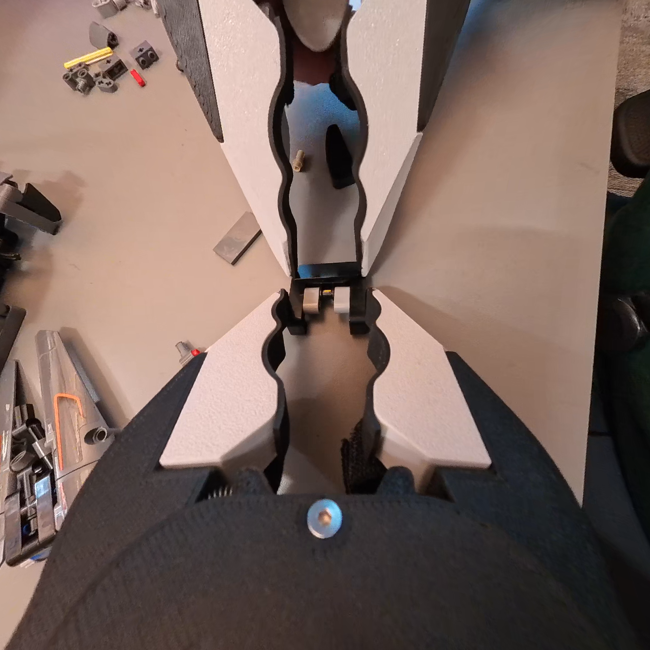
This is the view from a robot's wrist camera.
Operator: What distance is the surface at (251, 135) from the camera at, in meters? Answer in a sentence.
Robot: The camera sees the surface at (251, 135) at a depth of 0.106 m.
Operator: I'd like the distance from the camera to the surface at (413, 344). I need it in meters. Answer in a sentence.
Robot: The camera depth at the surface at (413, 344) is 0.096 m.
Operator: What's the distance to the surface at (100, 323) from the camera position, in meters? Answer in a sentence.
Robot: Looking through the camera, the surface at (100, 323) is about 0.170 m away.
